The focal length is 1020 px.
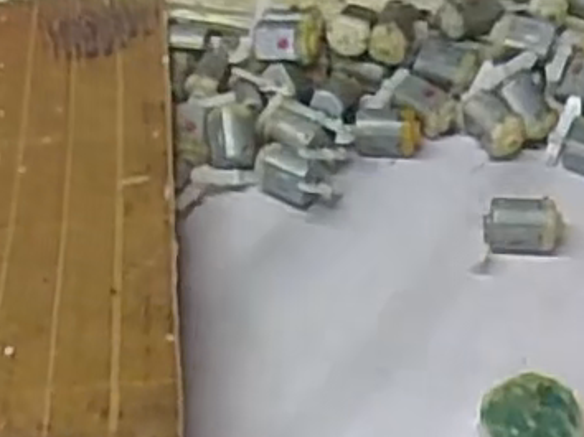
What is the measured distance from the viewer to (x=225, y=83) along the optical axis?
1.495 ft

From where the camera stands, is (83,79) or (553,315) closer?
(553,315)

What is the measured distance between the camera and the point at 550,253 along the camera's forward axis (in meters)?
0.40

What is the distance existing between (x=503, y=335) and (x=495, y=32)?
0.517 feet

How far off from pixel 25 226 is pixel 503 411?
0.602 feet

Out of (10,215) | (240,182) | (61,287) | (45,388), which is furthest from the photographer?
(240,182)

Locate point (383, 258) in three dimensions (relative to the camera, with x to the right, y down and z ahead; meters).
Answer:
(0.036, 0.016, 0.404)

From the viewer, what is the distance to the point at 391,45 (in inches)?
17.91

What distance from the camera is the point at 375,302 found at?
1.280 ft

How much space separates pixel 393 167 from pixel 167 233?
11.6 centimetres

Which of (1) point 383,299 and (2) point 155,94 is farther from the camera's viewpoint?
(2) point 155,94

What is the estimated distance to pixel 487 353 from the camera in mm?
368

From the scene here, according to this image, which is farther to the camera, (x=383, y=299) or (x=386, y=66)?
(x=386, y=66)

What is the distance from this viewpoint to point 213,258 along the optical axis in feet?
1.35

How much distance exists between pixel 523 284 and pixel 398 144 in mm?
86

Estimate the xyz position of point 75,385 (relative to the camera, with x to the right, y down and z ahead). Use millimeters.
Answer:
(-65, 50, 308)

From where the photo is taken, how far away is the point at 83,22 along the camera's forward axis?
18.75 inches

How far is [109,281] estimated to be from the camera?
0.35 m

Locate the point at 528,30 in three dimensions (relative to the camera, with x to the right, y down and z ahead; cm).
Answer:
(10.5, -8.4, 45.4)

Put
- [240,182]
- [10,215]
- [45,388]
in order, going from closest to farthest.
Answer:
[45,388] → [10,215] → [240,182]

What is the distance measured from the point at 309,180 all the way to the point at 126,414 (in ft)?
0.49

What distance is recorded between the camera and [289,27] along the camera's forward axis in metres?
0.45

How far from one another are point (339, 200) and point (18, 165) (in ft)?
0.43
